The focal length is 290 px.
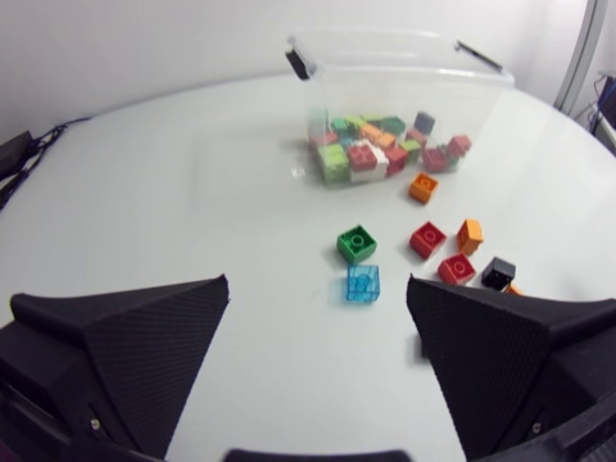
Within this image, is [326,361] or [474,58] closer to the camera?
[326,361]

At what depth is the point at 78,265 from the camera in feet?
1.00

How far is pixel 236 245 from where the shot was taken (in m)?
0.33

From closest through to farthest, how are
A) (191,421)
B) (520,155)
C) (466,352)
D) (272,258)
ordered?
(466,352) → (191,421) → (272,258) → (520,155)

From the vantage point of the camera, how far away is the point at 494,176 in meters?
0.42

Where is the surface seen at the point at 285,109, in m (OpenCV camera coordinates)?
(-0.045, -0.235, 0.530)

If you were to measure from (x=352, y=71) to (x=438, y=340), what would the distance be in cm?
24.1

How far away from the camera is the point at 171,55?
530mm

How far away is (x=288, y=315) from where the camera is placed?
28.3 cm

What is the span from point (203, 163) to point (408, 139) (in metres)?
0.31

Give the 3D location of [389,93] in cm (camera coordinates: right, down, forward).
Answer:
(8.6, -14.5, 27.5)

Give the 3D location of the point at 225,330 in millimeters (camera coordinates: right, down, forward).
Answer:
(-82, 99, 270)

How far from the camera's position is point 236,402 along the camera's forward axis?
226 mm

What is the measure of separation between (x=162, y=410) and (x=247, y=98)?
2.006 feet

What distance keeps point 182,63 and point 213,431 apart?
0.70 m

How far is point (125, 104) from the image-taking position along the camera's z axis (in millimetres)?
581

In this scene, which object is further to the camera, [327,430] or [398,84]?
[398,84]

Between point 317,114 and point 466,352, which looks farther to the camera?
point 317,114

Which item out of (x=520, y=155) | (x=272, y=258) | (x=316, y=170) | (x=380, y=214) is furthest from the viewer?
(x=520, y=155)

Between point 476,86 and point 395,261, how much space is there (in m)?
0.24

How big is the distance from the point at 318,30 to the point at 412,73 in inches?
7.28

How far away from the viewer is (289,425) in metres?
0.21

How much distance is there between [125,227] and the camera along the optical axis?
13.67 inches
